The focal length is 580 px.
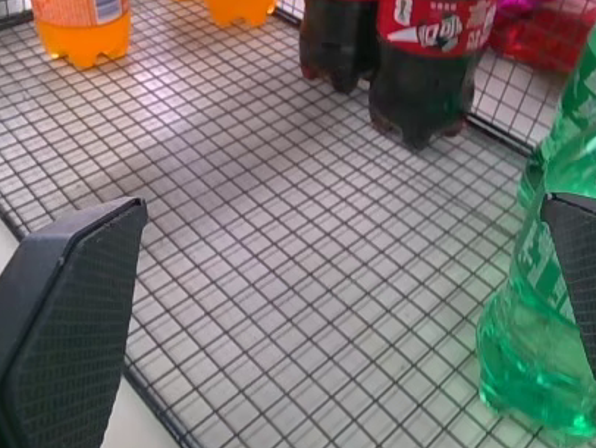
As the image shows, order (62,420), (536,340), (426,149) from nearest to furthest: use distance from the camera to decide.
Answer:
1. (62,420)
2. (536,340)
3. (426,149)

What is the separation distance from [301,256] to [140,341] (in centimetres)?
8.6

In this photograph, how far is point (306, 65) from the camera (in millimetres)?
381

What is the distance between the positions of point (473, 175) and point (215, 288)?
17.2 cm

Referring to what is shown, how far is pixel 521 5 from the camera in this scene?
42.9 cm

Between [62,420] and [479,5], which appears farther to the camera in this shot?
[479,5]

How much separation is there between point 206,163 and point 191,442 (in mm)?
161

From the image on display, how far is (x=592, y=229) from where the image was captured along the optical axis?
8.9cm

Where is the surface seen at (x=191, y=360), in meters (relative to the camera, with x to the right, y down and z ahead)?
(-0.044, 0.056, 0.242)

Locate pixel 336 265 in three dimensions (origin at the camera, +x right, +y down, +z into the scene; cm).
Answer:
(1.9, 2.0, 28.6)

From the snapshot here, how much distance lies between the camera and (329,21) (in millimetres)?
346

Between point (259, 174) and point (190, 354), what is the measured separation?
0.120 m

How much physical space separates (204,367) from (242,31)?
291 mm

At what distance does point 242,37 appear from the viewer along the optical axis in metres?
0.436

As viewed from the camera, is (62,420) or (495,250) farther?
(495,250)

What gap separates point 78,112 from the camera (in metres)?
0.356

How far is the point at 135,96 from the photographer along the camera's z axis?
1.224 ft

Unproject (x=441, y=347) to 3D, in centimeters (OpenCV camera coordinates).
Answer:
(6.3, 5.4, 25.8)

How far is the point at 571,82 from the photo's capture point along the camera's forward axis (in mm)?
268

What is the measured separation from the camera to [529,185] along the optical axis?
1.025 feet

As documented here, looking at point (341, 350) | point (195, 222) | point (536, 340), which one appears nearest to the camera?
point (536, 340)

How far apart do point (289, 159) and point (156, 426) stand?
171 millimetres
